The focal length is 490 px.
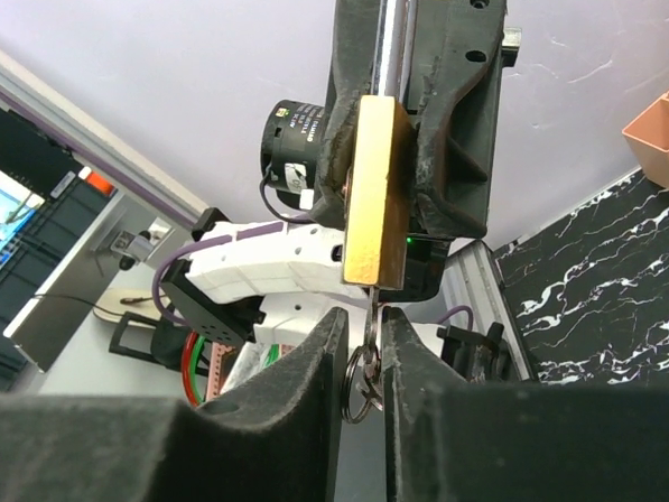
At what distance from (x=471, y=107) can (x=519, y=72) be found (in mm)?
500

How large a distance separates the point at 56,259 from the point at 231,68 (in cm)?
230.8

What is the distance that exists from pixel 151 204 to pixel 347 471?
0.479m

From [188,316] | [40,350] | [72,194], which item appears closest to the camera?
[188,316]

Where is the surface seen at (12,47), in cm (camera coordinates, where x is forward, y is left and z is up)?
(63.5, 38.6, 24.6)

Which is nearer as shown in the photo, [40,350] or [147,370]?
[40,350]

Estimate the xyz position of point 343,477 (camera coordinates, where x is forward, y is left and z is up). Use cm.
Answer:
(70.6, -1.4, -33.2)

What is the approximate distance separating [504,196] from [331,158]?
0.663m

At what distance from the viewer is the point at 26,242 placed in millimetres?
2499

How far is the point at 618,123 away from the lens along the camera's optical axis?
0.653m

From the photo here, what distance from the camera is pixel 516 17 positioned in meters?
0.574

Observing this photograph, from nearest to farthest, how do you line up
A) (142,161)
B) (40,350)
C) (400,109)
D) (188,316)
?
(400,109) → (188,316) → (142,161) → (40,350)

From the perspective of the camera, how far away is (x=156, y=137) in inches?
27.51

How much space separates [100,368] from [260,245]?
1986 millimetres

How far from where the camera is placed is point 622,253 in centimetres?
58.0

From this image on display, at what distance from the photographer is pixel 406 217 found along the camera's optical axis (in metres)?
0.136

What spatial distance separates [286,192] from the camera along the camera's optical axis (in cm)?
31.8

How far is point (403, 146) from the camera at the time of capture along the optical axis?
0.125 m

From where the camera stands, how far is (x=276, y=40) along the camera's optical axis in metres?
0.609

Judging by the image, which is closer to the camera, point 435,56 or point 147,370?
point 435,56

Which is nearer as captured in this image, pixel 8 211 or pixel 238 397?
pixel 238 397

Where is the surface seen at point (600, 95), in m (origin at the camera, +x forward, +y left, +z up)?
(0.629, -0.364, 0.213)

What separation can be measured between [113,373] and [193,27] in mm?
1818
